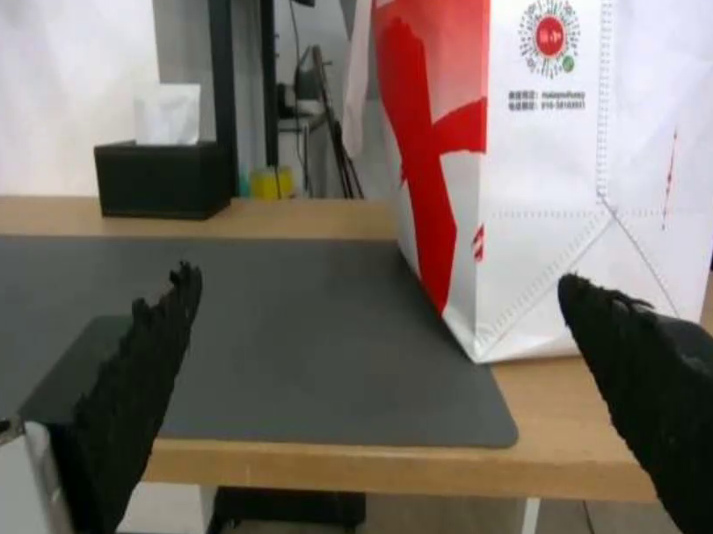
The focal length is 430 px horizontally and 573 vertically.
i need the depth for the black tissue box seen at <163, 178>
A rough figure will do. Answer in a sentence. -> It's 28 in away.
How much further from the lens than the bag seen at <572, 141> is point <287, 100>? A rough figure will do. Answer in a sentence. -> The gap is 71 in.
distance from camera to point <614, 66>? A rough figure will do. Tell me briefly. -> About 13 in from the camera.
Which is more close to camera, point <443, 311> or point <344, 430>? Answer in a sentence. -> Point <344, 430> is in front.
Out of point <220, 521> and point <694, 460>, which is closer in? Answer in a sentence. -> That would be point <694, 460>.
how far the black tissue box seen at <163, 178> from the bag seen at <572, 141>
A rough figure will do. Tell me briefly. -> roughly 25 in
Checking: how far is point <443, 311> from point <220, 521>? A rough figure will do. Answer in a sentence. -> The distance is about 45 in.
